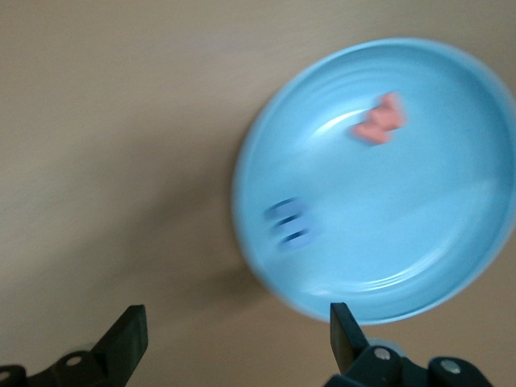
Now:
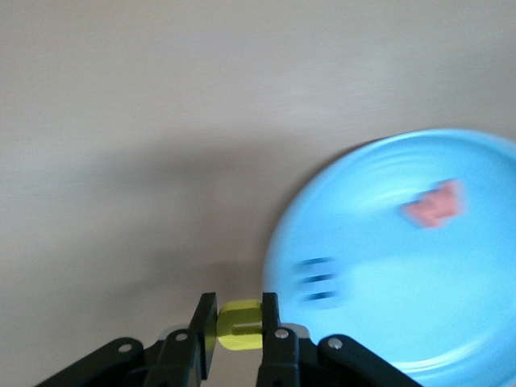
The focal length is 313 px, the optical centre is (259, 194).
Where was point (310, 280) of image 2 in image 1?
[280, 223]
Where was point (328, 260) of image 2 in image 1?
[293, 199]
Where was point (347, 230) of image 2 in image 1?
[303, 165]
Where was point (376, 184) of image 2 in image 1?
[320, 113]
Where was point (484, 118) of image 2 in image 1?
[409, 24]
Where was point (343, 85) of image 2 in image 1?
[265, 18]
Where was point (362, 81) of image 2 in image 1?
[283, 11]
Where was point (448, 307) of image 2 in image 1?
[414, 216]
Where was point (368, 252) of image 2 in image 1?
[328, 183]
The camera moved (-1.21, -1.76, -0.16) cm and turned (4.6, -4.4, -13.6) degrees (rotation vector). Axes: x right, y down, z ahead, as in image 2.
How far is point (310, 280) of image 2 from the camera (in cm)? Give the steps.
In image 1: (280, 223)
Lens distortion: small
Without the rotation = (280, 223) rotated by (-4.6, 4.4, 13.6) degrees = (294, 256)
Disparity in y = 256 - 280 = -24 px
Pixels from centre = 256 - 194 = 62 px
Depth = (focal length * move down - pixels from centre * move ahead) / disparity = (313 * (-1.76) - 62 * (-0.16)) / (-24) = (-550.88 - (-9.92)) / (-24) = -540.96 / (-24) = 22.5 cm
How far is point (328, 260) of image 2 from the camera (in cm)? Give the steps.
In image 1: (293, 199)
Lens distortion: small
Without the rotation = (293, 199) rotated by (-4.6, 4.4, 13.6) degrees = (312, 235)
Disparity in y = 235 - 260 = -25 px
Pixels from centre = 235 - 194 = 41 px
Depth = (focal length * move down - pixels from centre * move ahead) / disparity = (313 * (-1.76) - 41 * (-0.16)) / (-25) = (-550.88 - (-6.56)) / (-25) = -544.32 / (-25) = 21.8 cm
